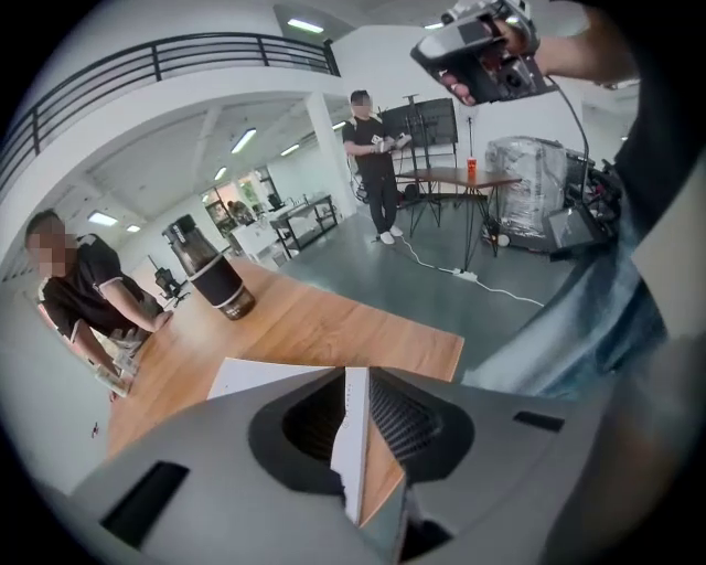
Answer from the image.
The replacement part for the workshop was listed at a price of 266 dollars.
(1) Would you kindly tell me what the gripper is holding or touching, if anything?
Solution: Nothing clearly held; a flat white item shows between the jaws.
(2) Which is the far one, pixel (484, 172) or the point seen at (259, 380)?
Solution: Pixel (484, 172)
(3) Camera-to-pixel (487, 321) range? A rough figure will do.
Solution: 0.9 m
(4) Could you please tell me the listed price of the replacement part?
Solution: The replacement part was listed at 266 dollars.
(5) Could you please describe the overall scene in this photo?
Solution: This is a wide-angle view of a bright, white-walled indoor workspace with a railed upper level and a grey-green floor. A wooden table with a dark bottle-like container stands in front, with one person leaning at its left side, another standing further back, and part of a third person at the right holding a device. In the background there are more tables, a large dark screen and a bulky item wrapped in clear plastic.
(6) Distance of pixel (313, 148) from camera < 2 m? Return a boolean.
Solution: False
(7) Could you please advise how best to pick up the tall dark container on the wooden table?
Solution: Grip it around the black band at its middle and keep it upright in case there is liquid inside.
